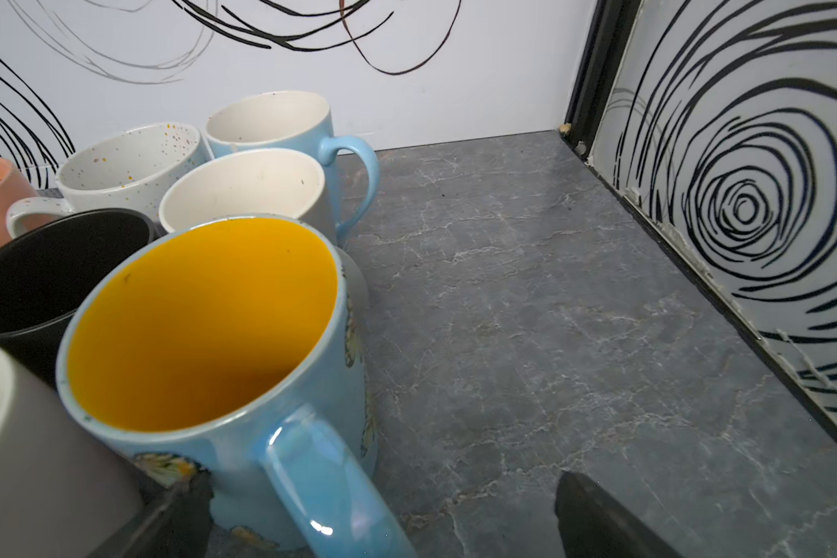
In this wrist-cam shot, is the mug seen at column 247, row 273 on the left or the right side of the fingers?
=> left
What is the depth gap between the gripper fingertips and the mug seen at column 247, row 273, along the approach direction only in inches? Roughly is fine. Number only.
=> 3
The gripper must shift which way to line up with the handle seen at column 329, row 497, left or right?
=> left
